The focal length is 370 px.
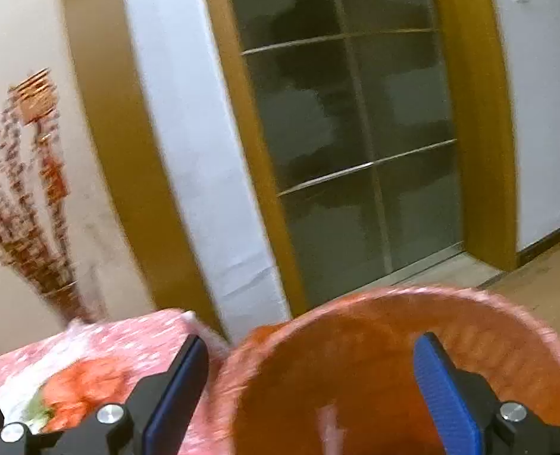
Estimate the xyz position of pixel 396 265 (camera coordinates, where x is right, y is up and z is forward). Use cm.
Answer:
(51.2, -16.4, 154.8)

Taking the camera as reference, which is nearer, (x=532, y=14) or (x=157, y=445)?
(x=157, y=445)

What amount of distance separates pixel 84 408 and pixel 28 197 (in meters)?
0.487

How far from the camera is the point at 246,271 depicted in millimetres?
1019

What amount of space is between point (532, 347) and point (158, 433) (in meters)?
0.294

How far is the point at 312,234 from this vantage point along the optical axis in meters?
1.385

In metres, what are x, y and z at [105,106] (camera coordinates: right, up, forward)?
(-0.430, 0.297, 0.789)

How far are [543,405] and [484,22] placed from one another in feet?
4.396

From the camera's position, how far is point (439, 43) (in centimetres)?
131.1

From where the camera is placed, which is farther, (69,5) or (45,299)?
(69,5)

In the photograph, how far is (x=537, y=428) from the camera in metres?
0.058

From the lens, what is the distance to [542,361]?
22.0cm

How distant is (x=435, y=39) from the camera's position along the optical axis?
129.9 centimetres

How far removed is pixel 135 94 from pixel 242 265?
540 mm

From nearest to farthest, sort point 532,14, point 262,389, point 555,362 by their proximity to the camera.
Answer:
1. point 555,362
2. point 262,389
3. point 532,14

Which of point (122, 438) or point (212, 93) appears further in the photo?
point (212, 93)

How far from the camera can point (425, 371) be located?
3.93 inches

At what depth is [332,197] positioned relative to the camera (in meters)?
1.368

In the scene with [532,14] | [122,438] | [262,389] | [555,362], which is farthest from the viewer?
[532,14]

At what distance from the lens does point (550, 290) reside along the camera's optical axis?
46.79 inches

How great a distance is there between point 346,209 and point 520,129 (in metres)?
0.802

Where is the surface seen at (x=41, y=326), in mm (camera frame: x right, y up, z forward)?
(-721, -278, 899)

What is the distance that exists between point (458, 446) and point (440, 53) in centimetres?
161.6
